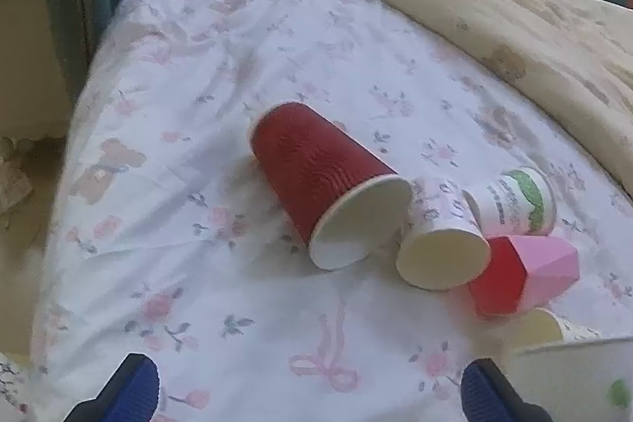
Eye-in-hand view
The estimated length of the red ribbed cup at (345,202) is 13.2 centimetres.
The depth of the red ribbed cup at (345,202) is 24.8 centimetres.
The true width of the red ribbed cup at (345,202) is 7.3 centimetres.
